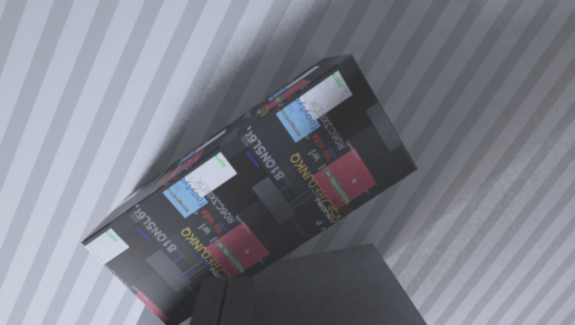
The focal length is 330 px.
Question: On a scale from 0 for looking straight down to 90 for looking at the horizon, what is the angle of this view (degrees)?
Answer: About 17°.

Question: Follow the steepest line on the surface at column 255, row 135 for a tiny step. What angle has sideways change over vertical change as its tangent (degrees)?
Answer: About 90°.

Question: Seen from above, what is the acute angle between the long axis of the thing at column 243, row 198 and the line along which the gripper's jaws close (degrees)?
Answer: About 35°.

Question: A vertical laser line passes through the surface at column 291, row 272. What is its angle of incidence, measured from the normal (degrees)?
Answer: About 90°.

